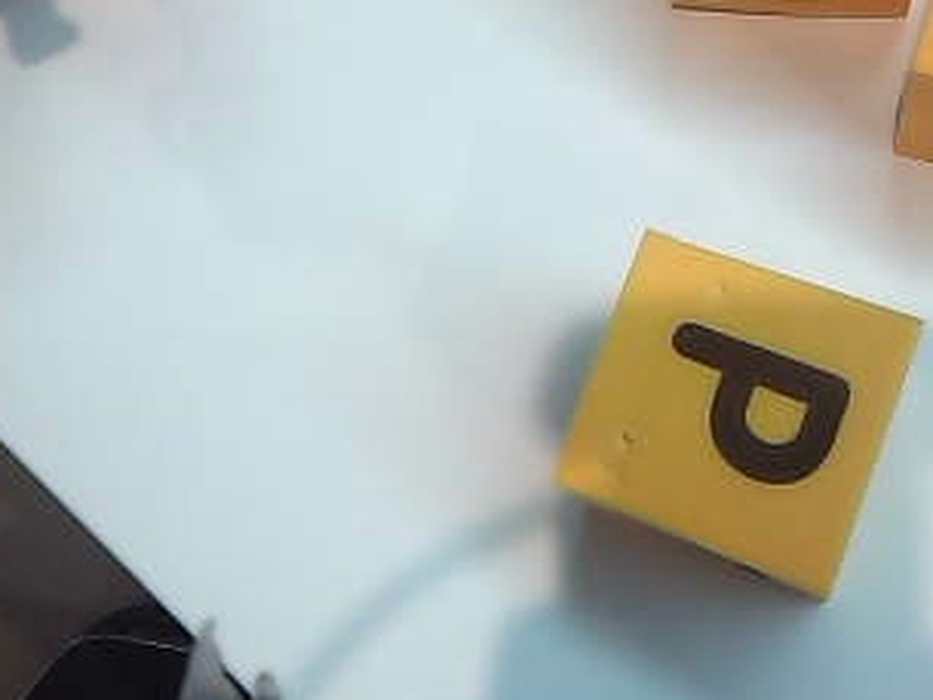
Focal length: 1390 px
Query: If the robot turned its wrist camera as little as possible so that the P-topped block near column 744, row 385 just slipped out of view, would it turn right or left?
Result: left
Query: Which half of the photo, left or right, would you crop off to get rid of the P-topped block near column 744, row 385?
Result: right
